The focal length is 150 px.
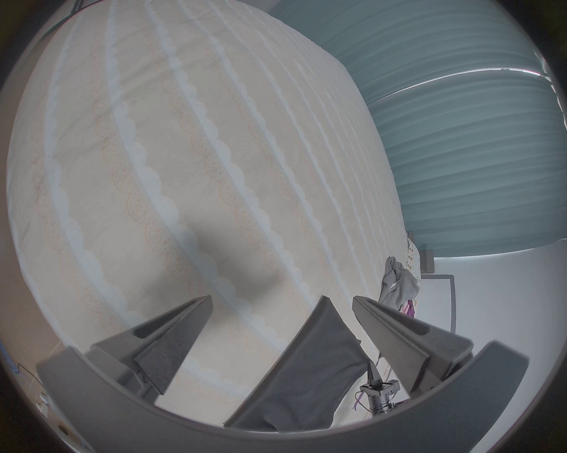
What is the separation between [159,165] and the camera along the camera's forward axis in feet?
0.338

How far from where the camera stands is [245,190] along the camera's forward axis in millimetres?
159

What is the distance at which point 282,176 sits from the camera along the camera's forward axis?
0.646ft

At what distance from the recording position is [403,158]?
3.492 ft

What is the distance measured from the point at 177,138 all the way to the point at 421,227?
6.324 ft

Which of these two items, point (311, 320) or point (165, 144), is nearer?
point (165, 144)

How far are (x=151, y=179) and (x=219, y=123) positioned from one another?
0.096 meters

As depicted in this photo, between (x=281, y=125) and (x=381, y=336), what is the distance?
26.0 centimetres

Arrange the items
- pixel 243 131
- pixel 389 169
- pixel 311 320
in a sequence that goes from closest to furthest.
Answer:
pixel 243 131 < pixel 311 320 < pixel 389 169

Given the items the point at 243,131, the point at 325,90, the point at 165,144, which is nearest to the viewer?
the point at 165,144

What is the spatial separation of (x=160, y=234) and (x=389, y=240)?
0.724 meters

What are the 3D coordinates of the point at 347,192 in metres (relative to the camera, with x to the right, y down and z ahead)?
(0.143, -0.077, 0.321)

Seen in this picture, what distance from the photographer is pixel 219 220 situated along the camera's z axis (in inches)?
5.42

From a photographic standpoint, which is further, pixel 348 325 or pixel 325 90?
pixel 325 90

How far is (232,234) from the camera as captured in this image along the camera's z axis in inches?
5.70

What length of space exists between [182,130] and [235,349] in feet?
0.741

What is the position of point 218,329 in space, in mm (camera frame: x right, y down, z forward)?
(-61, 97, 122)

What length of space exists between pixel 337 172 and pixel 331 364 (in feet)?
1.246

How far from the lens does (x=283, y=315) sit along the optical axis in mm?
174

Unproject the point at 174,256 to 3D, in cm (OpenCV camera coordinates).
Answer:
(-8.8, 2.4, 10.8)

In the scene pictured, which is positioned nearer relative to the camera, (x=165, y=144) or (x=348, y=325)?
(x=165, y=144)

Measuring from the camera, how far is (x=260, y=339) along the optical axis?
149 millimetres

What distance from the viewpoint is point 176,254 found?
0.358ft
